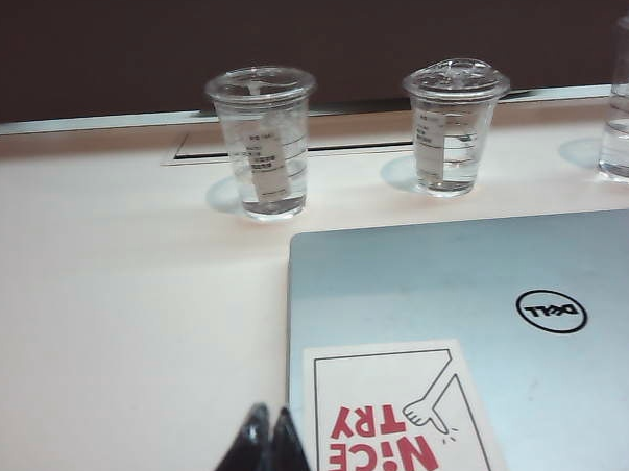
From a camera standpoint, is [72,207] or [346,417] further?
[72,207]

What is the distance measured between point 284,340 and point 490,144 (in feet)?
1.29

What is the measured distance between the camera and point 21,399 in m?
0.29

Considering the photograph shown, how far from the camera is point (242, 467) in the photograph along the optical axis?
7.8 cm

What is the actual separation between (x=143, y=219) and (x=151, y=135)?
251 mm

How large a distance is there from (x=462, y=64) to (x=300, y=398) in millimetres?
356

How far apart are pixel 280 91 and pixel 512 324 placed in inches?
10.26

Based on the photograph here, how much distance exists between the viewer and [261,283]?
1.216ft

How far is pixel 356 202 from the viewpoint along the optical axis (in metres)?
0.47

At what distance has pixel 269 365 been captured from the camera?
0.30m

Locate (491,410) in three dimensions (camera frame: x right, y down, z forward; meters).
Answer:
(0.089, 0.088, 0.238)

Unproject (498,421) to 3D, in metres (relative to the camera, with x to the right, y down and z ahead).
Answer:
(0.090, 0.091, 0.233)

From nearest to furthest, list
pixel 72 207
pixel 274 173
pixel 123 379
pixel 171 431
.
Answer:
pixel 171 431, pixel 123 379, pixel 274 173, pixel 72 207

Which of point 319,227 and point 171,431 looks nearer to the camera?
point 171,431

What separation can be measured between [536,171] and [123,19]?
0.54m

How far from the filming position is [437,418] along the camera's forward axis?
23.6 centimetres

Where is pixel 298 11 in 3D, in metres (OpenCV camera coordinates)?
(-0.020, -0.292, 0.621)

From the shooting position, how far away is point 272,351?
0.31 m

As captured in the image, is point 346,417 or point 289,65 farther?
point 289,65

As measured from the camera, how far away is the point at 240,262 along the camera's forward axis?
39.8 centimetres

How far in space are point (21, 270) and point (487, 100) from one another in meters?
0.43

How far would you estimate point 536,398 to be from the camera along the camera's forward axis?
24.2 cm

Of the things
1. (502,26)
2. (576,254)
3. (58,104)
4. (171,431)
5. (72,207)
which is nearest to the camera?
(171,431)
